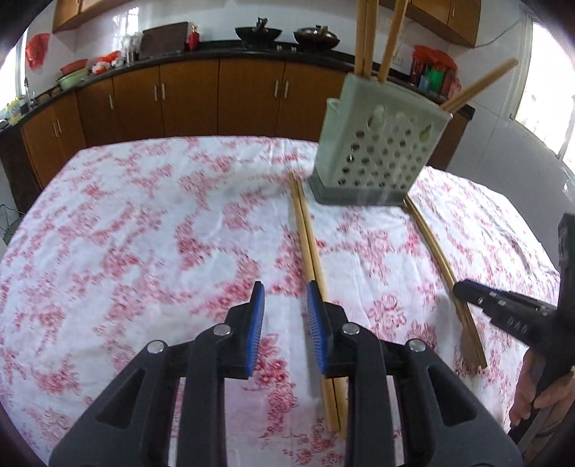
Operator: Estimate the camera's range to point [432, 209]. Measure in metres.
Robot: 0.289 m
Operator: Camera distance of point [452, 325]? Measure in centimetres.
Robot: 15.7 cm
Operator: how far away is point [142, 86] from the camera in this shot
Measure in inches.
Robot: 36.9 in
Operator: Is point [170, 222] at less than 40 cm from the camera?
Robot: Yes
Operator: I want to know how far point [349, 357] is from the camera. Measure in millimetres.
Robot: 63 mm
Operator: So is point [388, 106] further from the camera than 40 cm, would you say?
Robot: No
